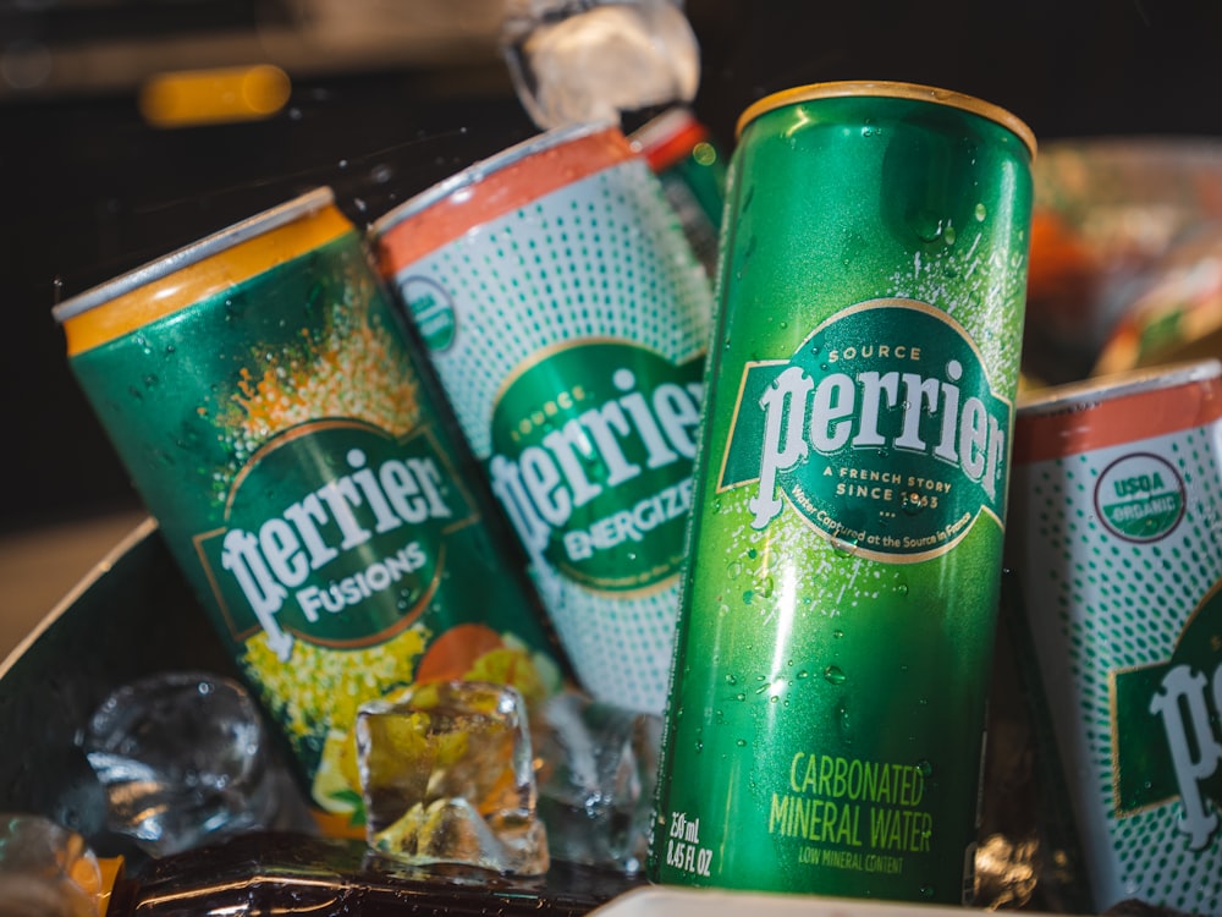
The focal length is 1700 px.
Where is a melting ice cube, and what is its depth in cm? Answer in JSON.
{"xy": [452, 779], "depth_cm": 29.6}
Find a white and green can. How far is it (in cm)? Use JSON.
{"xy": [573, 379], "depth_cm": 31.6}
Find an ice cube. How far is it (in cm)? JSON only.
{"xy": [182, 761], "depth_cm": 31.7}
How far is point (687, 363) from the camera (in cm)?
32.3
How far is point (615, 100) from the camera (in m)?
0.371
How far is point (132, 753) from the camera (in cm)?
31.0
